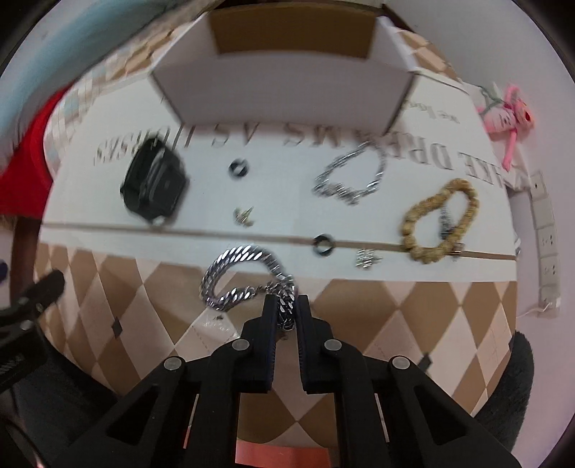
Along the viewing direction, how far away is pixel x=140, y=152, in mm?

Close to 108 millimeters.

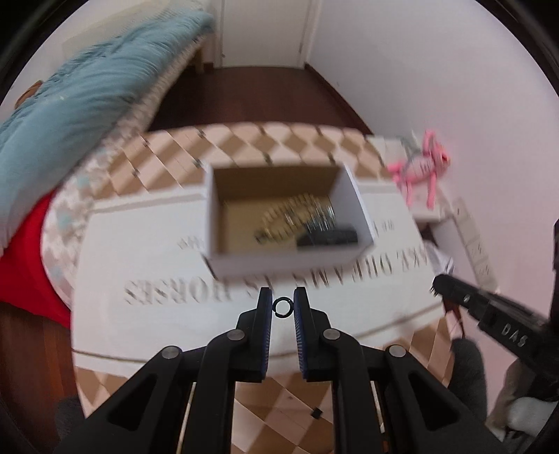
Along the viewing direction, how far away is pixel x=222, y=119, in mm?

Close to 1114 millimeters.

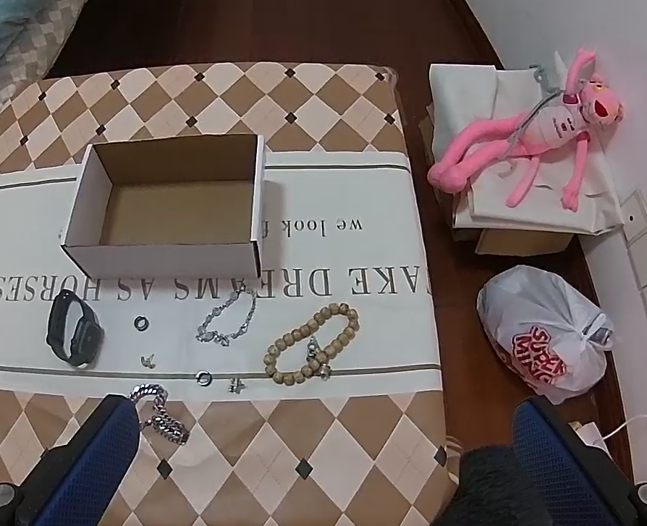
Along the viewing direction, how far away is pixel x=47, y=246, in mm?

Close to 421 millimeters.

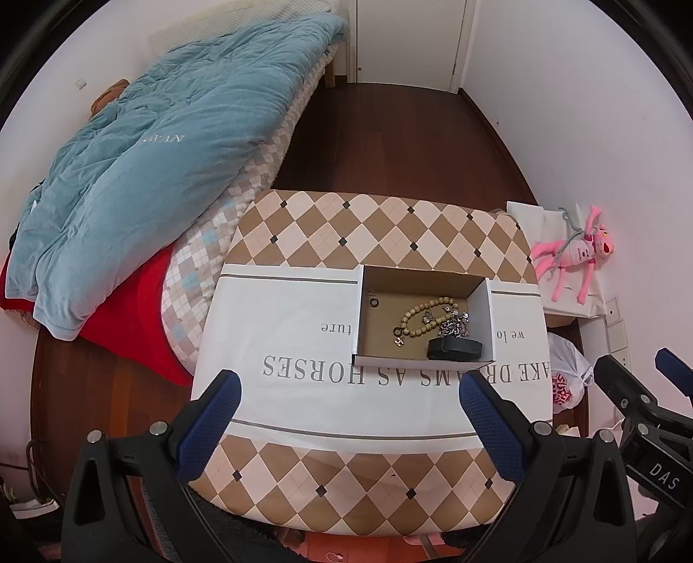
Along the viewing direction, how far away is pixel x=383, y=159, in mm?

Close to 1205 millimeters.

